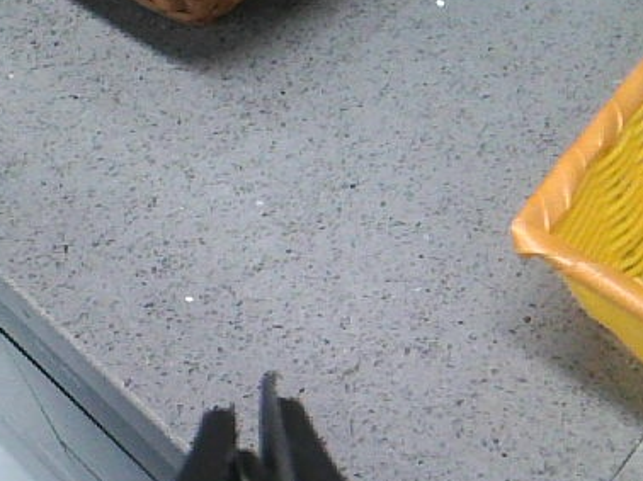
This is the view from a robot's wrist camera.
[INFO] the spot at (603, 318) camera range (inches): 12.5
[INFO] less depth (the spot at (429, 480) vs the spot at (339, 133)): spot at (429, 480)
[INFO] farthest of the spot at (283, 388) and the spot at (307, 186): spot at (307, 186)
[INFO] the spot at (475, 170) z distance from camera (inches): 16.5
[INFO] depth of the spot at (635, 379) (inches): 14.0
